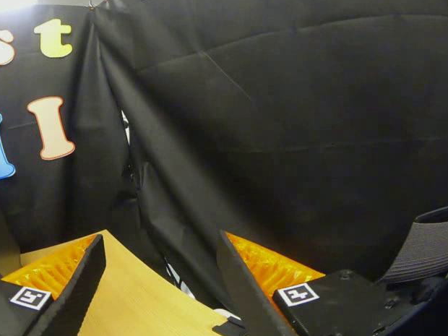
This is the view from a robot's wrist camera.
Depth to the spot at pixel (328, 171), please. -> 551 mm
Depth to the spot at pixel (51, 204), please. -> 754 mm
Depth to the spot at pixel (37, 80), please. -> 677 mm
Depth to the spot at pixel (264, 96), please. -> 570 mm
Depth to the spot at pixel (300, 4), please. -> 422 mm
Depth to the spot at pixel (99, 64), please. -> 893 mm
